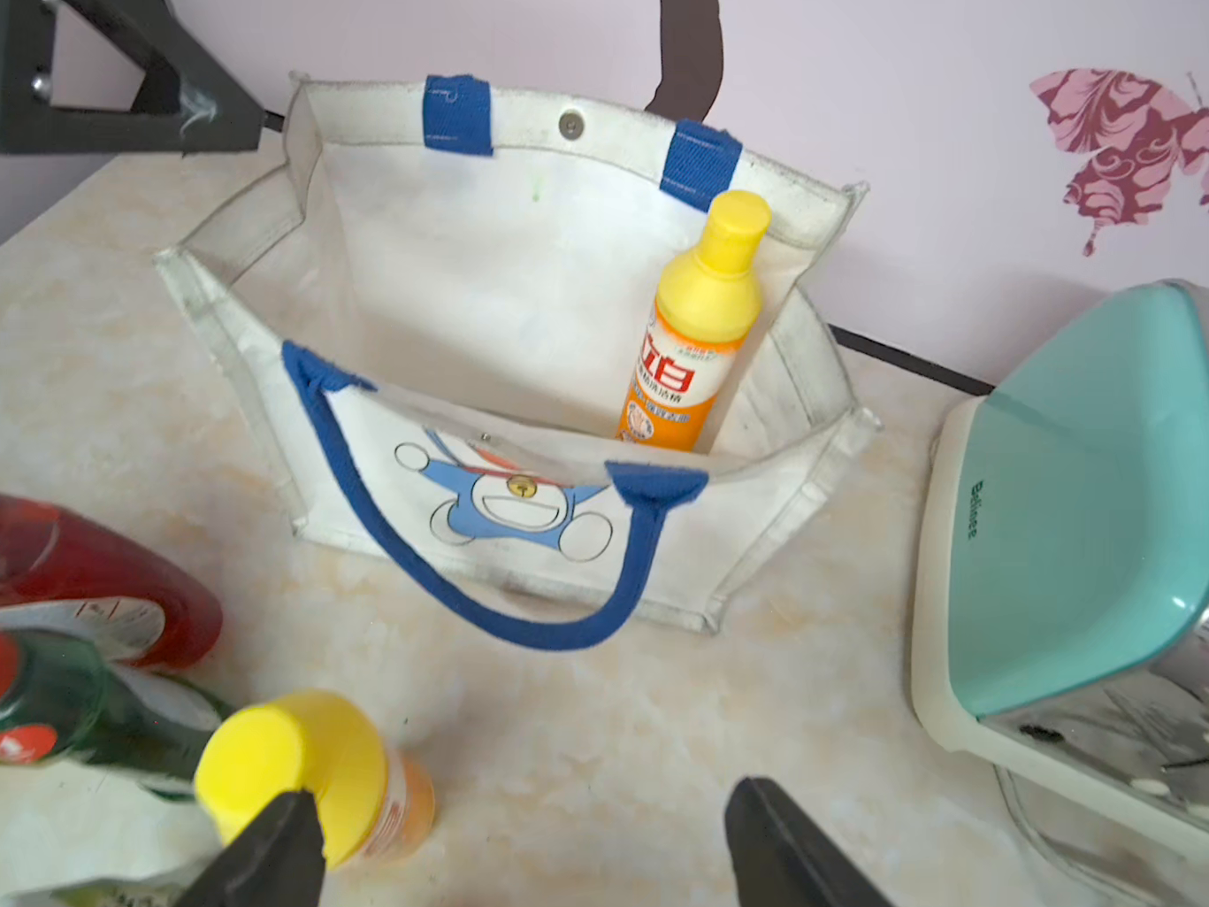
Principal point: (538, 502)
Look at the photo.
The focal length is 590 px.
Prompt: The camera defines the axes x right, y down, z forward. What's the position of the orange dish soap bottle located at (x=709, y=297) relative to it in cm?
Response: (9.2, -8.6, 29.6)

